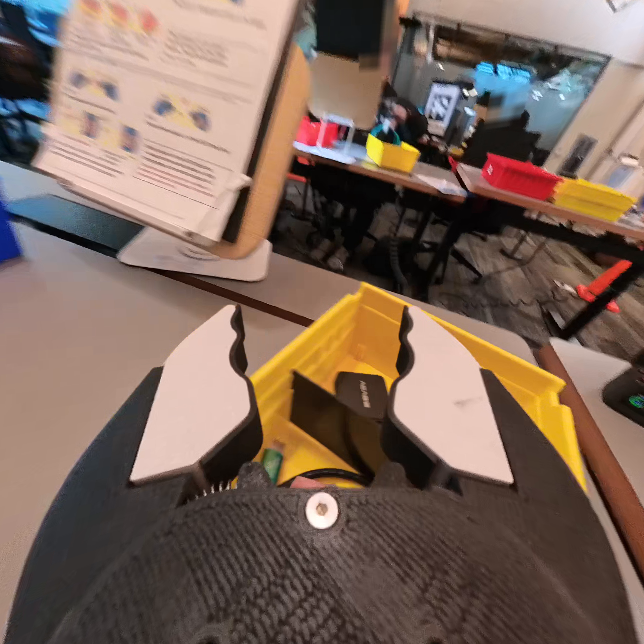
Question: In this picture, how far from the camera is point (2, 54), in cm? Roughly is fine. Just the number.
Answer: 217

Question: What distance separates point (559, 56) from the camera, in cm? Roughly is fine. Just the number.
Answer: 486

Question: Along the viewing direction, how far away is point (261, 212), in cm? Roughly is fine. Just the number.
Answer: 31

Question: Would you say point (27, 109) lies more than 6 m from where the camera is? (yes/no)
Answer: No.

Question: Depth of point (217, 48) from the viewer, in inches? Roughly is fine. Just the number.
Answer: 12

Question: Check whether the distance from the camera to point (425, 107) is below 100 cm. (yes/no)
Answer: No.

